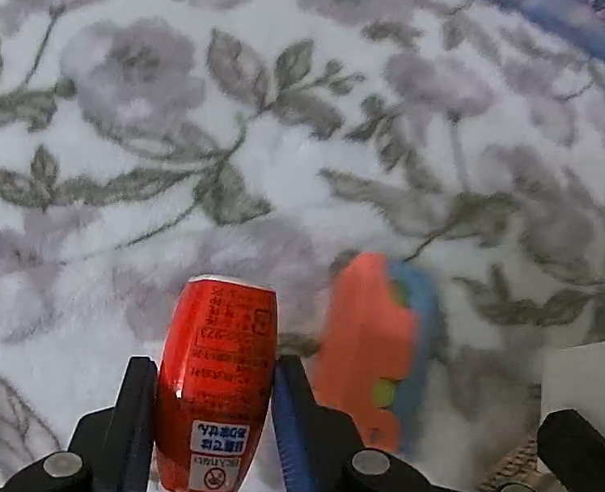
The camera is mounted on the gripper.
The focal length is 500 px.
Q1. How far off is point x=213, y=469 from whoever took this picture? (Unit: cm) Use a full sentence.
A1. Relative to the camera, point x=213, y=469 sits at a depth of 10.7 cm.

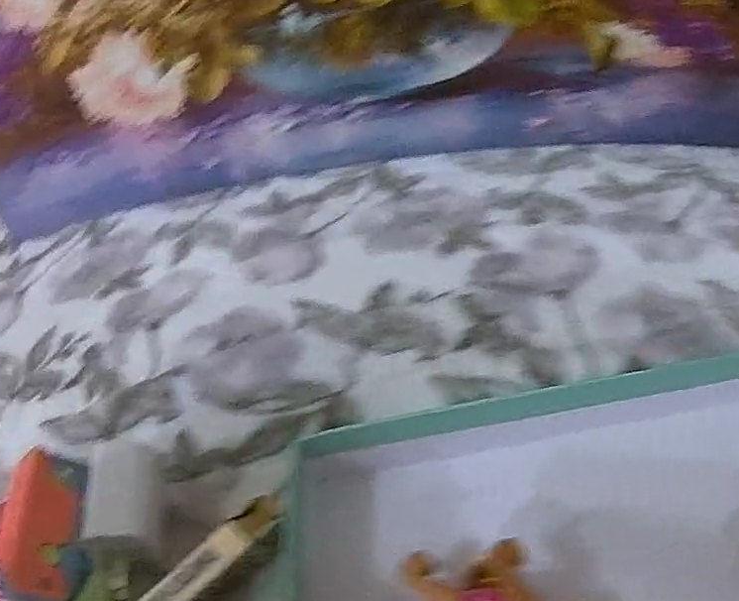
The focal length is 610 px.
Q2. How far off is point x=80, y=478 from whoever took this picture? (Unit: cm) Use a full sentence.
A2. Relative to the camera, point x=80, y=478 sits at a depth of 24.8 cm.

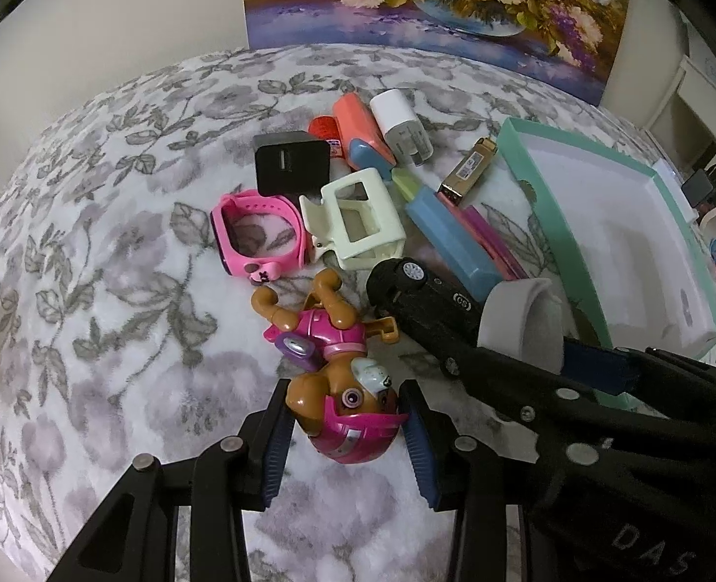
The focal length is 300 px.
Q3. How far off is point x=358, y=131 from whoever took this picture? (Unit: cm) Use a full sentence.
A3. Relative to the camera, point x=358, y=131 sits at a depth of 17.0 cm.

